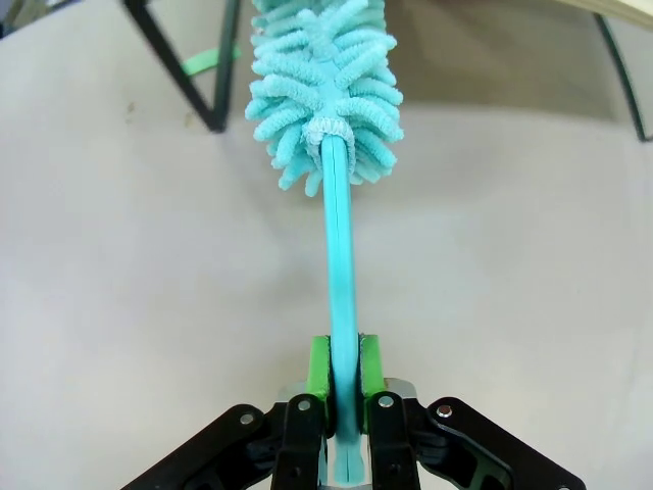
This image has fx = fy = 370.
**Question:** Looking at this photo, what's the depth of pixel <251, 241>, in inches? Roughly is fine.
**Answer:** It's roughly 10 inches from the lens.

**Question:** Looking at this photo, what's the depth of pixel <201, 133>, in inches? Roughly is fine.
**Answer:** It's roughly 10 inches from the lens.

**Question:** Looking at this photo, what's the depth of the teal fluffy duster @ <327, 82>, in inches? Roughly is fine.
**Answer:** It's roughly 5 inches from the lens.

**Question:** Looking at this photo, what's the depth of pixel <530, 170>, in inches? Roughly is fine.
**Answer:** It's roughly 10 inches from the lens.

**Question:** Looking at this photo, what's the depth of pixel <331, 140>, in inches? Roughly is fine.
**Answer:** It's roughly 5 inches from the lens.

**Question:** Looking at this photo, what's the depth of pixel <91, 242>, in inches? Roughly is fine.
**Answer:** It's roughly 10 inches from the lens.

